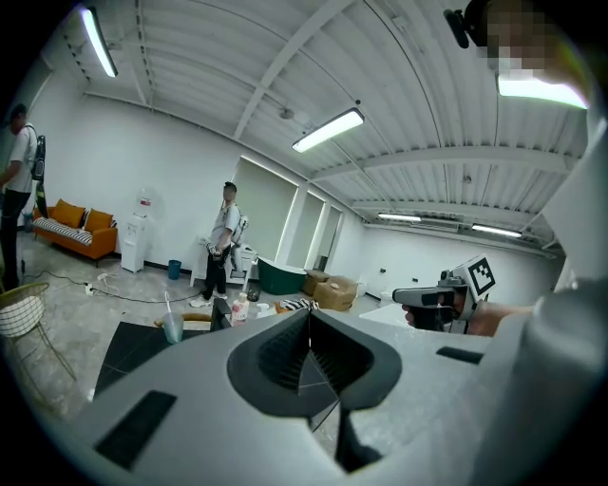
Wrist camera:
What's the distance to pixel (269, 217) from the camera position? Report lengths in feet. About 10.4 ft.
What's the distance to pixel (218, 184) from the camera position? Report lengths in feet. About 7.7 ft.
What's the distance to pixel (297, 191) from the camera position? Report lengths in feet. About 11.3 ft.
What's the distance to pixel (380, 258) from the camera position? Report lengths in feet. About 14.8 ft.
